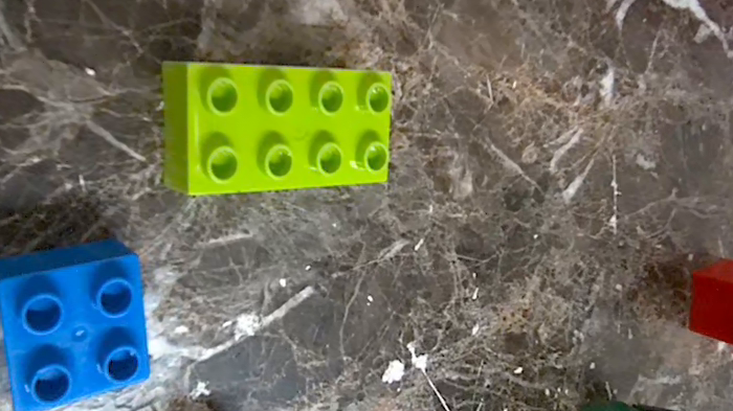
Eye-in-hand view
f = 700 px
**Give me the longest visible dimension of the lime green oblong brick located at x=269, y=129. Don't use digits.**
Sixty-five millimetres

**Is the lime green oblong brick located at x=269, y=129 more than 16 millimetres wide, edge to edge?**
Yes

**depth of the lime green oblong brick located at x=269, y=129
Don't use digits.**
One hundred eighty-nine millimetres

